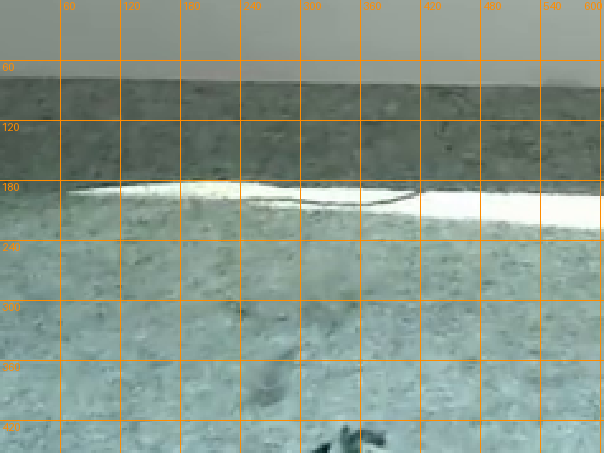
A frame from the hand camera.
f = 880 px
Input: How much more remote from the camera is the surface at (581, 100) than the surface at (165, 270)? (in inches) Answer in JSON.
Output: {"answer_in": 3.3}
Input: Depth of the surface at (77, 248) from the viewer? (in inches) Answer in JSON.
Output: {"answer_in": 14.5}
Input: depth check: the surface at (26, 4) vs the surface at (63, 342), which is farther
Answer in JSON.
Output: {"answer": "surface at (26, 4)"}
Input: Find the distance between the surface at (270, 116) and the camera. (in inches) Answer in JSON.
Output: {"answer_in": 17.6}
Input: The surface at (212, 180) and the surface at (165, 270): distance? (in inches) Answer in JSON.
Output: {"answer_in": 2.5}
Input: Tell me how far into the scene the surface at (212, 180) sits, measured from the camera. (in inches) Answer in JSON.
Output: {"answer_in": 15.8}
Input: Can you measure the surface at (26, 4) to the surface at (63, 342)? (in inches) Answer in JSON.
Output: {"answer_in": 9.1}
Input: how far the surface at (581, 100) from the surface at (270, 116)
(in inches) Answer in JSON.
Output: {"answer_in": 6.1}
